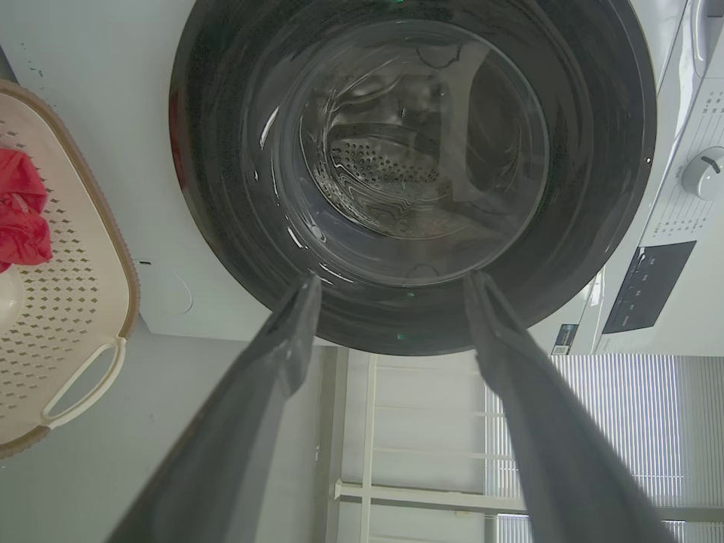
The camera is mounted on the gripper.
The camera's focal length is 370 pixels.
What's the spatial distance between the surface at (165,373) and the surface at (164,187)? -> around 44.5 cm
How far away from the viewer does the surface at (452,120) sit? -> around 42.1 cm
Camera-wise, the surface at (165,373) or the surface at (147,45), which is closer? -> the surface at (147,45)
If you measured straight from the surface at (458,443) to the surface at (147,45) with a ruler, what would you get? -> around 199.5 cm
